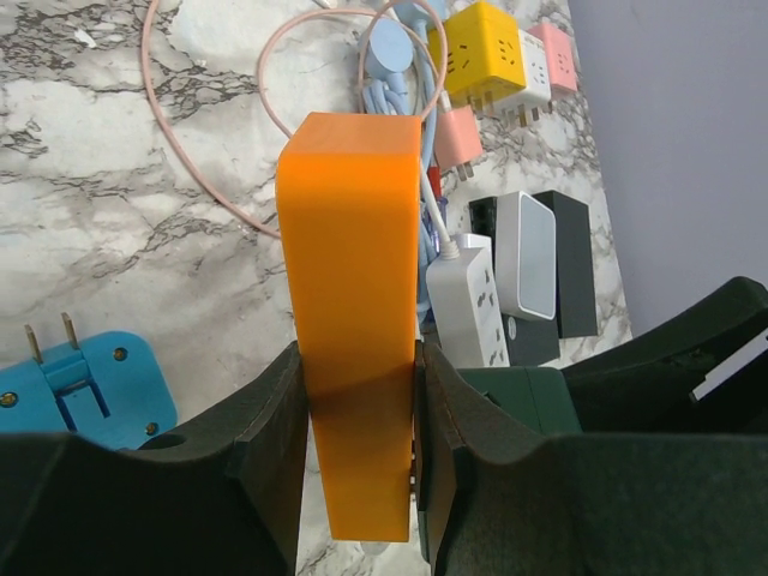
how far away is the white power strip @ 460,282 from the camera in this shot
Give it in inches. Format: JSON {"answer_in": 12.4}
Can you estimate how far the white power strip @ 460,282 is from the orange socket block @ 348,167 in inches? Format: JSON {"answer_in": 8.9}
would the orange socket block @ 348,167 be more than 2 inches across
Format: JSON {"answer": false}
